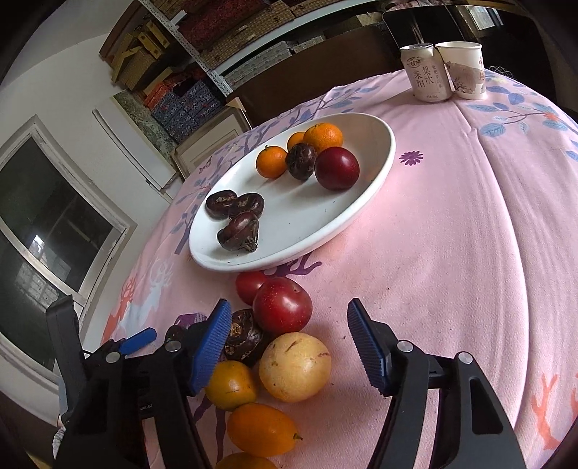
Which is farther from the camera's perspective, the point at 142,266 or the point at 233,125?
the point at 233,125

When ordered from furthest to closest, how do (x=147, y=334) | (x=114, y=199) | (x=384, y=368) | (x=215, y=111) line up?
1. (x=215, y=111)
2. (x=114, y=199)
3. (x=147, y=334)
4. (x=384, y=368)

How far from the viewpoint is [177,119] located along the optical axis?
1.223 meters

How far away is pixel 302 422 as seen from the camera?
0.104 meters

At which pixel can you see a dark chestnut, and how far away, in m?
[242,336], 0.142 m

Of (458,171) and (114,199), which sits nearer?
(458,171)

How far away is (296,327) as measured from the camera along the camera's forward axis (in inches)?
5.16

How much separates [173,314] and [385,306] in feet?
0.795

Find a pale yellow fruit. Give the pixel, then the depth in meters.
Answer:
(294, 366), 0.102 meters

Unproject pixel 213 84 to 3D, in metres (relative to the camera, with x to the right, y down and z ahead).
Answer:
(-0.462, -0.965, 1.012)

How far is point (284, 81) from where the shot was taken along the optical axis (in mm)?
900

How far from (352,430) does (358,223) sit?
0.495 ft

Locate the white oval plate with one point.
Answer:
(361, 195)

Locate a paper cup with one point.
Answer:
(466, 70)

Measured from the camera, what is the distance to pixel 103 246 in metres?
1.015

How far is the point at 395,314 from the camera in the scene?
4.70 inches

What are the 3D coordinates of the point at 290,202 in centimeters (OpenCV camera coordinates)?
(0.0, -4.6, 23.4)

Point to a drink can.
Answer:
(426, 72)

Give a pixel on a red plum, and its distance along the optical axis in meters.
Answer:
(336, 168), 0.179 meters

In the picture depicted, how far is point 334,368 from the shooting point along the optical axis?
0.388 feet

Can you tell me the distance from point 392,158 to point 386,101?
23.7 centimetres

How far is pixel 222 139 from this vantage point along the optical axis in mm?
1156

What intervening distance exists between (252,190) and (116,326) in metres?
0.366
